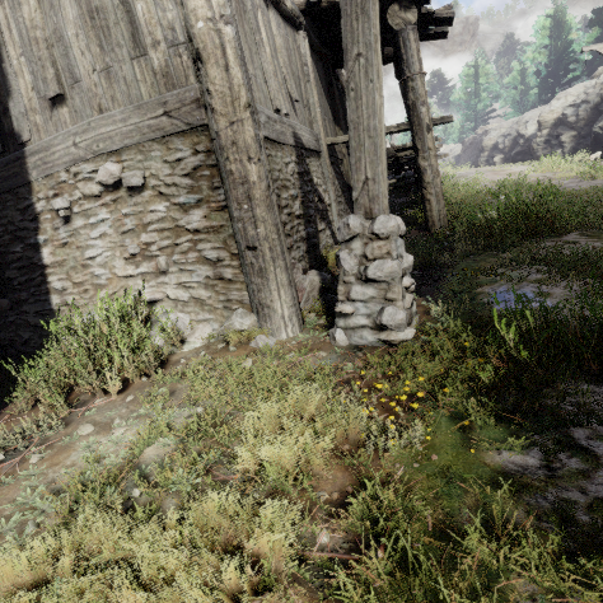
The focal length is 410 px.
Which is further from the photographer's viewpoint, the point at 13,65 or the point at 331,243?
the point at 331,243

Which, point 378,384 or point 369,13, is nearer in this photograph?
point 378,384

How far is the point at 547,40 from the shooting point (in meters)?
43.9

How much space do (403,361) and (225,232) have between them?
95.2 inches

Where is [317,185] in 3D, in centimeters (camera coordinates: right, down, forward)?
(28, -226, 802)

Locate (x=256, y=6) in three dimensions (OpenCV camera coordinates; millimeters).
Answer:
(-706, -4439, 6162)

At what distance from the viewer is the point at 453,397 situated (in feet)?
9.83

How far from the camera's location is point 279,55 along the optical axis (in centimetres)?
686

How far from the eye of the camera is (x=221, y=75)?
163 inches

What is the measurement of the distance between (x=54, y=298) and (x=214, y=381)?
10.9ft

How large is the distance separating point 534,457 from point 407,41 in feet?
27.6

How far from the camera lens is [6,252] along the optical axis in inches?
218

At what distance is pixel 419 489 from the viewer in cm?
229

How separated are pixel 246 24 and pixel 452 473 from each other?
5984 mm

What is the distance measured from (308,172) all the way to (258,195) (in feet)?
11.5

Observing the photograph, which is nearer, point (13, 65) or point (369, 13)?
point (369, 13)

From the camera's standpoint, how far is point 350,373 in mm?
3640

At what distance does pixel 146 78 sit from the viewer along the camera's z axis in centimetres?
448

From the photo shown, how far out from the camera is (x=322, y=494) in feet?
7.62

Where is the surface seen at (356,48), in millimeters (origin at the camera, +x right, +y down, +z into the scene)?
(487, -2299, 3794)

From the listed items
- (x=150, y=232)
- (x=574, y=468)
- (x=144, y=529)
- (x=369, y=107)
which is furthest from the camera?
(x=150, y=232)

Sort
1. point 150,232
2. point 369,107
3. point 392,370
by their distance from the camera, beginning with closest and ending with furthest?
point 392,370 < point 369,107 < point 150,232

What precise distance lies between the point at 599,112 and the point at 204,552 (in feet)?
98.6
